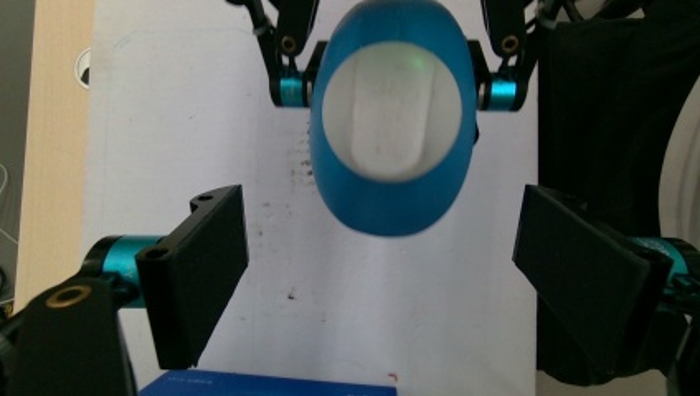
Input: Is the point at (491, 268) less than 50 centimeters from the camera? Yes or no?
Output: yes
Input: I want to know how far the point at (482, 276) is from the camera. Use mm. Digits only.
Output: 372
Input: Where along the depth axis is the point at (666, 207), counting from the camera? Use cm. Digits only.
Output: 34.7
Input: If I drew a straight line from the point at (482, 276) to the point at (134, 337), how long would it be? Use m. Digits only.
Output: 0.379
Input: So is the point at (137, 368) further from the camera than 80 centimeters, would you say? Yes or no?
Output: no
